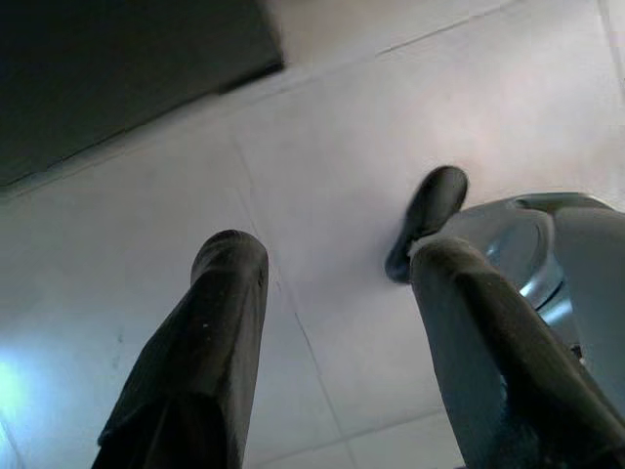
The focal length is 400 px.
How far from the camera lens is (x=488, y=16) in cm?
53.7

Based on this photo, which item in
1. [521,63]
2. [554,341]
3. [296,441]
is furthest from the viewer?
[296,441]

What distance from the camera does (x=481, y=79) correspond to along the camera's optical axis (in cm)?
55.0

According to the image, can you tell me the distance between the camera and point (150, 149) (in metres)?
0.58

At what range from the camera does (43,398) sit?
0.68 metres

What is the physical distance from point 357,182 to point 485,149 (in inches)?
7.36

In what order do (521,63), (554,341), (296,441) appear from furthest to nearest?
1. (296,441)
2. (521,63)
3. (554,341)

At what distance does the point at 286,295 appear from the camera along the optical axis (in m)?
0.60

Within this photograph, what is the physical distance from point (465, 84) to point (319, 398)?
0.52 m

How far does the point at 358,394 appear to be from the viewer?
2.078 feet

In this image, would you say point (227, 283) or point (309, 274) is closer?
point (227, 283)

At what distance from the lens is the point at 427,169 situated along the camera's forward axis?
564mm

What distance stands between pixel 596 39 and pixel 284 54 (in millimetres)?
426

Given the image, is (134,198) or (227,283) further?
(134,198)

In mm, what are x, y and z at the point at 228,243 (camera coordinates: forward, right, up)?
(95, -21, -2)

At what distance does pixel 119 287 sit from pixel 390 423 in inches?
19.13

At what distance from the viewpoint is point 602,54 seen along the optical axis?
54.4 centimetres

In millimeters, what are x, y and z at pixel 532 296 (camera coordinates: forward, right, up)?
(247, 135, -39)

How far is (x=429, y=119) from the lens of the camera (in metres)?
0.56

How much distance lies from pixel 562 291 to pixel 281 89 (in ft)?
1.45

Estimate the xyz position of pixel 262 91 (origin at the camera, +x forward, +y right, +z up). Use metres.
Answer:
(0.558, -0.075, 0.200)

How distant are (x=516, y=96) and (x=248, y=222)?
419 millimetres

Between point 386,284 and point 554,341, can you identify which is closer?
point 554,341
